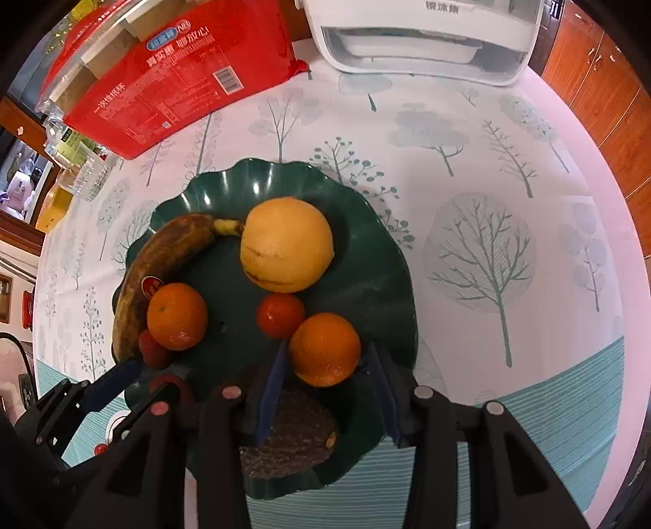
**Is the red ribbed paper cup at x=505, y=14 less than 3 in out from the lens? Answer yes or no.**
not in view

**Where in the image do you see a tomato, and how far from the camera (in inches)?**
x=280, y=310, 5.2 in

